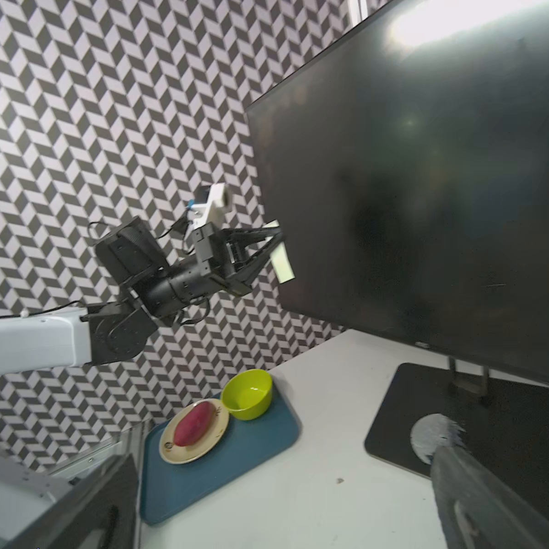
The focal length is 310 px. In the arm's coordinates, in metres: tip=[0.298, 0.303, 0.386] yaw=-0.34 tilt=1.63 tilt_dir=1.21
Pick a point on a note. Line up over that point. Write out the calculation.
Note: at (282, 264)
Going straight down, the gripper lands: below the image
Offset right in the image ≈ 0.013 m
Offset up in the image ≈ 0.322 m
Image right, in the arm's axes = (cos(yaw), sin(yaw)) = (cos(-0.34), sin(-0.34)) = (0.943, -0.333)
Image up, in the arm's axes = (-sin(yaw), cos(yaw)) = (0.333, 0.943)
Move = offset right × image right + offset up × image up = 0.013 × (0.943, -0.333) + 0.322 × (0.333, 0.943) = (0.119, 0.299) m
New position = tip + move = (0.298, 0.303) + (0.119, 0.299) = (0.417, 0.602) m
Length of the move = √(0.119² + 0.299²) = 0.322 m
Lined up to begin with (within 0.02 m)? 0.322 ≥ 0.02, so no
